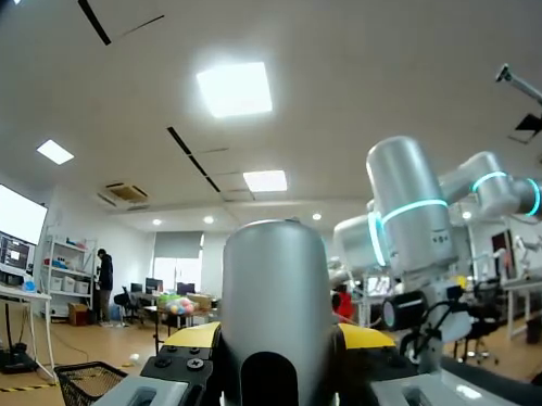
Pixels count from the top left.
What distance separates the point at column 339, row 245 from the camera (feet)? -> 1.4
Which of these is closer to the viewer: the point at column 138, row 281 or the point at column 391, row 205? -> point at column 391, row 205
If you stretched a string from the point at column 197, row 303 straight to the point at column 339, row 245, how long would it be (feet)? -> 7.5
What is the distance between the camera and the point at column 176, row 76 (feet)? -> 5.6
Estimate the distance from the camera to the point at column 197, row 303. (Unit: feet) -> 7.4
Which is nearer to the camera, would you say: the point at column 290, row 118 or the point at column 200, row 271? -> point at column 290, row 118
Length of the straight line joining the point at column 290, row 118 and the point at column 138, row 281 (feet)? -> 17.5
